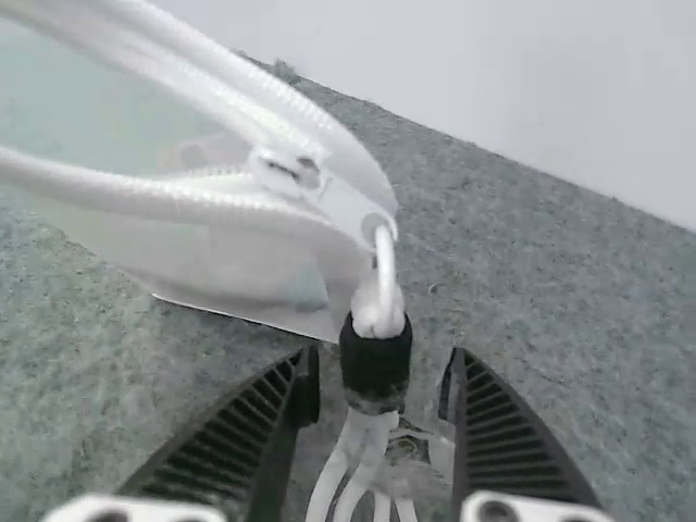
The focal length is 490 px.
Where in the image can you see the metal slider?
[285,168]

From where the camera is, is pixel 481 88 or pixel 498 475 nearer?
pixel 498 475

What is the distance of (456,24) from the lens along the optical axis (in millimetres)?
410

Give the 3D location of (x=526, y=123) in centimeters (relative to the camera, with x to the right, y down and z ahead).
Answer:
(14.5, -11.9, 42.3)

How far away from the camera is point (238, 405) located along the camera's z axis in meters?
0.103

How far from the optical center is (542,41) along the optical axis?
0.379 meters

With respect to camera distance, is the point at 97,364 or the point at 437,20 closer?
the point at 97,364

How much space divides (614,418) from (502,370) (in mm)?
59

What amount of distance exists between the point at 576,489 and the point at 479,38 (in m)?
0.399

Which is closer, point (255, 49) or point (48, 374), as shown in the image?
point (48, 374)

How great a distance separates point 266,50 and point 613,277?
417 mm

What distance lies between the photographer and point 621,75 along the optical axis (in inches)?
14.11

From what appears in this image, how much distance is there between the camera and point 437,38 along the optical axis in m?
0.425

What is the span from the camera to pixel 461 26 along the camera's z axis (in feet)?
1.336

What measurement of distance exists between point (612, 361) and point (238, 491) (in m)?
0.251

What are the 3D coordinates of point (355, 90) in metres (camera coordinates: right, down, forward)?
(-0.003, -0.174, 0.501)

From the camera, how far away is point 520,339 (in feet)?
0.920

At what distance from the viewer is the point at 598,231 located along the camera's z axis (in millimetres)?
347
